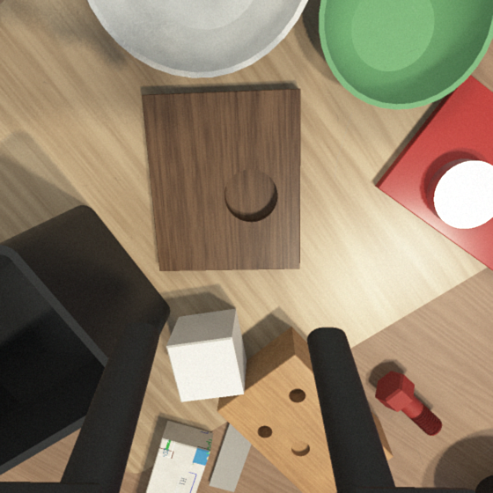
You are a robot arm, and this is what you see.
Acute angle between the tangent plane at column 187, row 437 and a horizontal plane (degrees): 90
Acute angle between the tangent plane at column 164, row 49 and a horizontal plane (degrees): 52
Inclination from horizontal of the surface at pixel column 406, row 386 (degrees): 60
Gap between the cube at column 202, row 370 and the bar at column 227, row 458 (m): 0.06
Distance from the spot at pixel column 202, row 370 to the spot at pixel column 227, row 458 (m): 0.12
